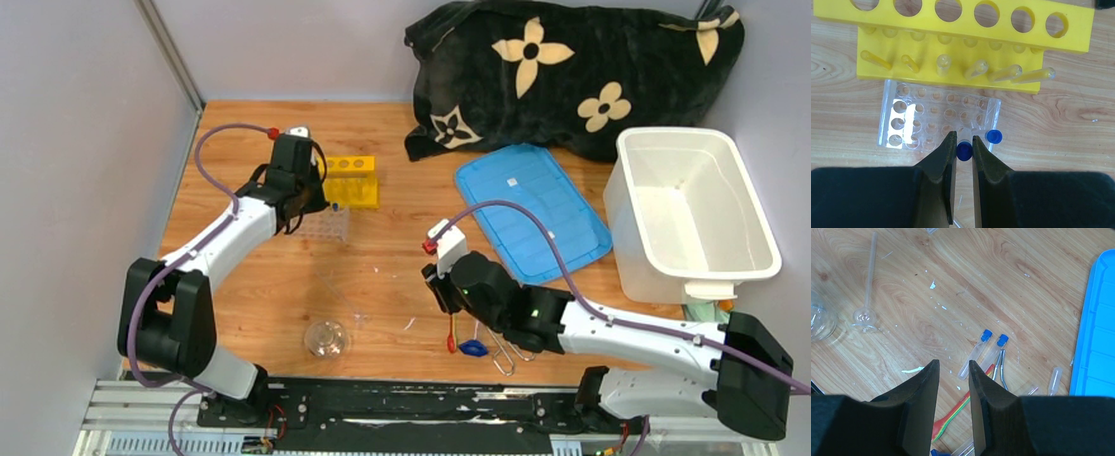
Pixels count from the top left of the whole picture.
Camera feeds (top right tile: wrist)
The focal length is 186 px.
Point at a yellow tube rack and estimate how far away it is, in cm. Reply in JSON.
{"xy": [953, 45], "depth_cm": 22.6}
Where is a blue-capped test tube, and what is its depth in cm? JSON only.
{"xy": [964, 151], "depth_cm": 14.3}
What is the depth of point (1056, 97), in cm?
26.8
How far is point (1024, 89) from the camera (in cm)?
24.7
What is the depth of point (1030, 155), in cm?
27.2
